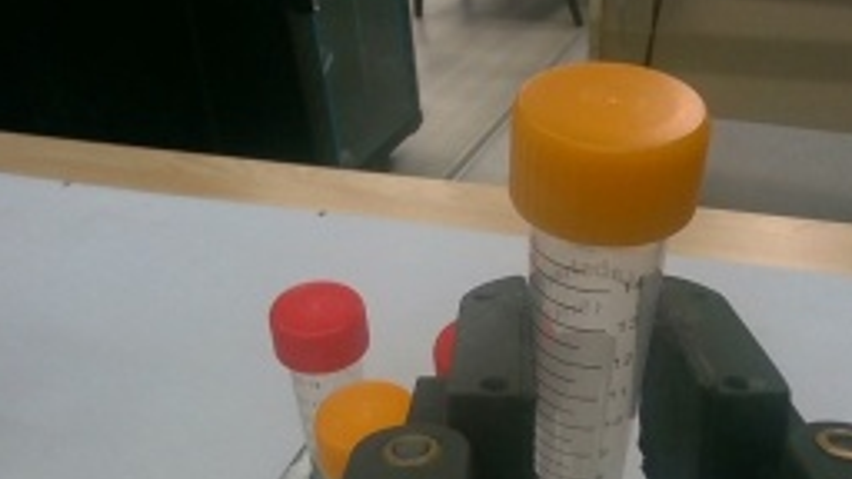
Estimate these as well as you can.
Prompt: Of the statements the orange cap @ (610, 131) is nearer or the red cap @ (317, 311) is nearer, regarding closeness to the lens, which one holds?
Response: the orange cap is nearer

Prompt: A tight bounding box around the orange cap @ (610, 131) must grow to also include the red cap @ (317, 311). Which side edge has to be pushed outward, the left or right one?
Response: left

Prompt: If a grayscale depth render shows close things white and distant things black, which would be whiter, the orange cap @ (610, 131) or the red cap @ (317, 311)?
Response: the orange cap

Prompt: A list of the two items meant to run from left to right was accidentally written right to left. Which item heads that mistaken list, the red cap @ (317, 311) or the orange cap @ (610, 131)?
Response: the orange cap

